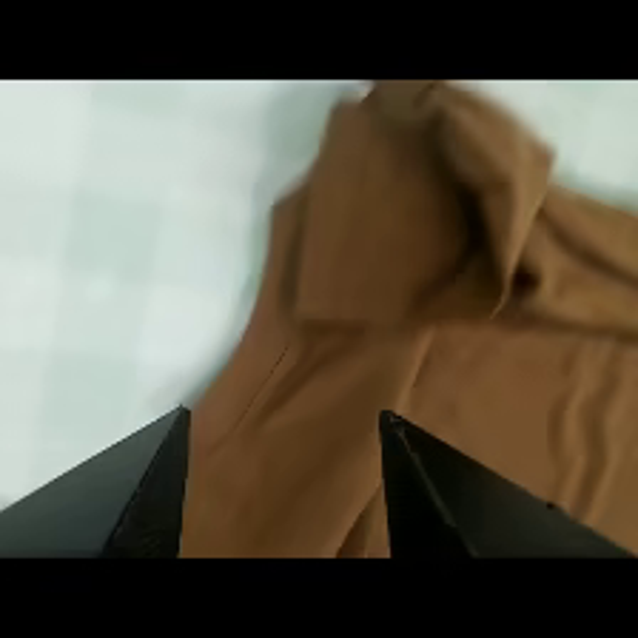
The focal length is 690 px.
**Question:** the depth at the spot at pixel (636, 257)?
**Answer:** The depth of the spot at pixel (636, 257) is 396 mm.

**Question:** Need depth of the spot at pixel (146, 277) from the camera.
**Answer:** The depth at the spot at pixel (146, 277) is 308 mm.

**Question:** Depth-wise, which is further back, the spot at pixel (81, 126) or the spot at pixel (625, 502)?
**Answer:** Of the spot at pixel (81, 126) and the spot at pixel (625, 502), the more remote from the camera is the spot at pixel (625, 502).

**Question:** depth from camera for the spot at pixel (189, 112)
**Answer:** The estimated depth of the spot at pixel (189, 112) from the camera is 299 mm.

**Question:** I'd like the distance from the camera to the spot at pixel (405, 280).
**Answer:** The spot at pixel (405, 280) is at a depth of 349 mm.

